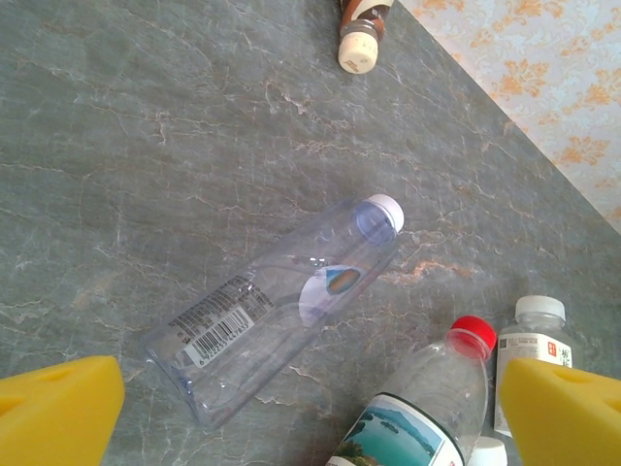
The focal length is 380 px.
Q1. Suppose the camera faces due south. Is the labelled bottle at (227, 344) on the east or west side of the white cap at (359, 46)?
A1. east

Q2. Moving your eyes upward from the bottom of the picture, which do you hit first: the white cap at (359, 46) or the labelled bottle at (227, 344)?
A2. the labelled bottle

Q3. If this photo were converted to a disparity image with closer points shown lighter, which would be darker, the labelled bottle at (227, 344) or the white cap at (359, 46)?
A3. the white cap

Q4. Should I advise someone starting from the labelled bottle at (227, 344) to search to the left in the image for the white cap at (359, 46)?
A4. no

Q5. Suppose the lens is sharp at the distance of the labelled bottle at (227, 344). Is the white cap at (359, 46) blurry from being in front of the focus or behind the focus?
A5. behind the focus

